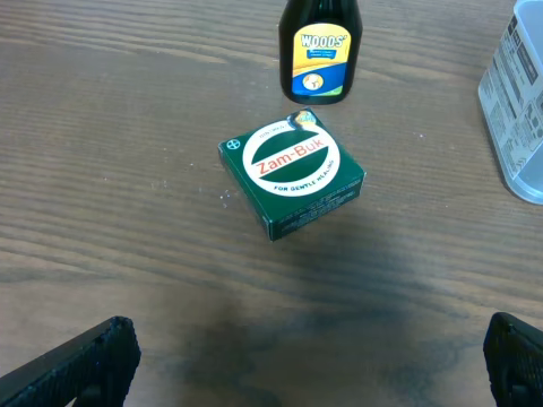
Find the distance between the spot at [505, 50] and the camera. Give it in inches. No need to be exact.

9 in

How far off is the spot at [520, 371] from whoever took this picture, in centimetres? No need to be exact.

6 cm

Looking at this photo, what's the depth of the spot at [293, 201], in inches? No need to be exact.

8 in

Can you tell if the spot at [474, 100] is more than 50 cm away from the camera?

no

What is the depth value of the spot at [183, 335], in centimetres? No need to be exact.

19 cm

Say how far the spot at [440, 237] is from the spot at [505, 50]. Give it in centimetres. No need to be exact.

13 cm

